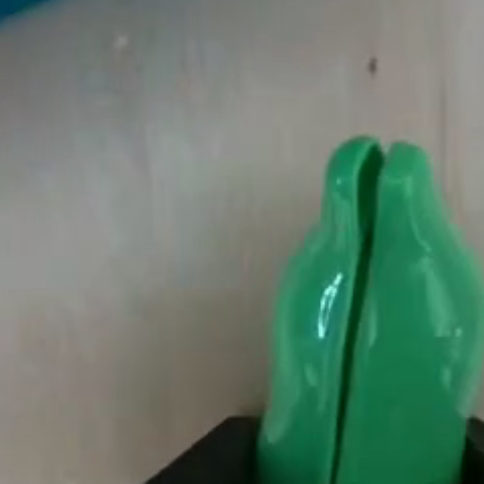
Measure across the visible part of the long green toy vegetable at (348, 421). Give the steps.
Physical size ≈ 2.6 cm
Edge pixels: (265, 409), (464, 438)
Size in pixels = √((464 − 265)² + (438 − 409)²) = 201 px
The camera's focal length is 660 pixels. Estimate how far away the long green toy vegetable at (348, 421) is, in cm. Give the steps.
Depth = focal length × physical size / size in pixels = 660 × 2.6 / 201 = 8.5 cm
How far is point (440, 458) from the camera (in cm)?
8.2
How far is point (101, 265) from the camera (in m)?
0.097
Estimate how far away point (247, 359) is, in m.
0.098
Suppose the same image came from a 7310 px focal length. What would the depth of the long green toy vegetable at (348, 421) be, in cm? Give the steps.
Depth = focal length × physical size / size in pixels = 7310 × 2.6 / 201 = 94.6 cm
